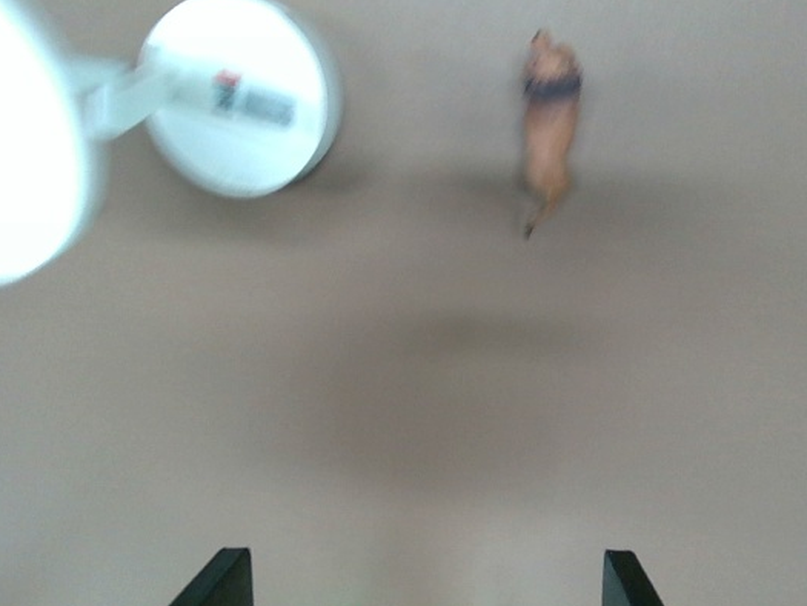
measured fingertip distance to the lion statue:
27 centimetres
